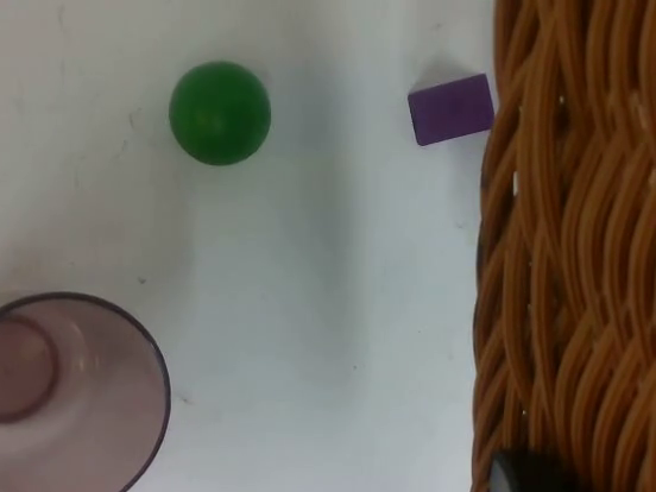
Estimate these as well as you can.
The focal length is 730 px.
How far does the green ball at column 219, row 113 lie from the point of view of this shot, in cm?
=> Maybe 31 cm.
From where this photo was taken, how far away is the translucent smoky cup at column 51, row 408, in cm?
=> The translucent smoky cup at column 51, row 408 sits about 31 cm away.
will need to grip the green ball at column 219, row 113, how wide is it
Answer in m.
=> It measures about 0.04 m.
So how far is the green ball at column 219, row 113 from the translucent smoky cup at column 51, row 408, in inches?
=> The distance is about 6 in.
